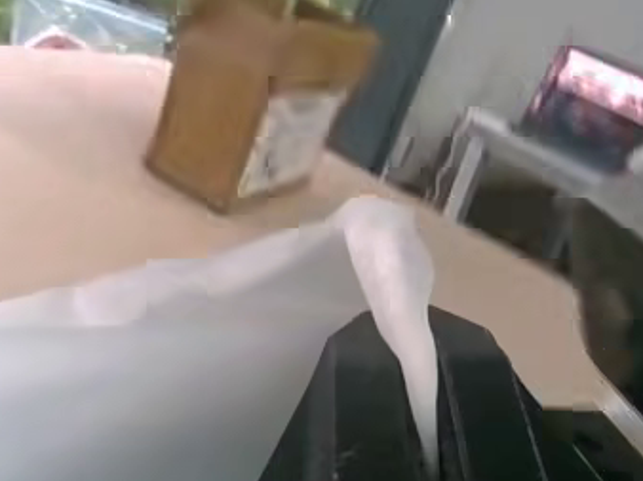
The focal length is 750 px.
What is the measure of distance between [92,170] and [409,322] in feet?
1.445

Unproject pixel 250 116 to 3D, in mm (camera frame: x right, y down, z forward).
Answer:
(-45, -77, 482)

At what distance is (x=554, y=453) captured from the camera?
0.212ft

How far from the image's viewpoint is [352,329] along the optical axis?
81mm

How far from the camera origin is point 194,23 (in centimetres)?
49.1

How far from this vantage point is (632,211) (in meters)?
0.112

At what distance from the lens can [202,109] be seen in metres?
0.497

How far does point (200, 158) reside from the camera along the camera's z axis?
50.7 cm

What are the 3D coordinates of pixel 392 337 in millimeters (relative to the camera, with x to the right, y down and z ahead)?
(7, 10, 78)

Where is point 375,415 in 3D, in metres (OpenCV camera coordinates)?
(0.005, 0.016, 0.067)

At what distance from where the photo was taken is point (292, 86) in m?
0.497

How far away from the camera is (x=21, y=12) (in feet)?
3.412

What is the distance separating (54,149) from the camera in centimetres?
49.6

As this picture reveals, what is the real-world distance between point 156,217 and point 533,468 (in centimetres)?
42.1
